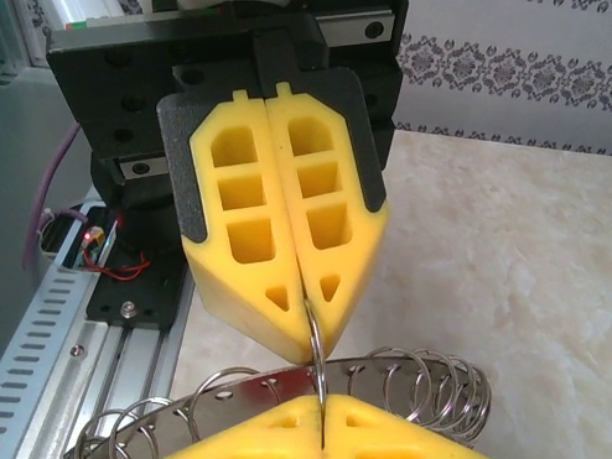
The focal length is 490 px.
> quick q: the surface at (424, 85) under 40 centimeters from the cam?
no
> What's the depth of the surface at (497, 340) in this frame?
43.4 centimeters
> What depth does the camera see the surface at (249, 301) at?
11.0 centimeters
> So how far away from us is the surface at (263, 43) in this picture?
13.0 centimeters
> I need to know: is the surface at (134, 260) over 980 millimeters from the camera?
no
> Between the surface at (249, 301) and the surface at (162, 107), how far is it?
5.3 centimeters
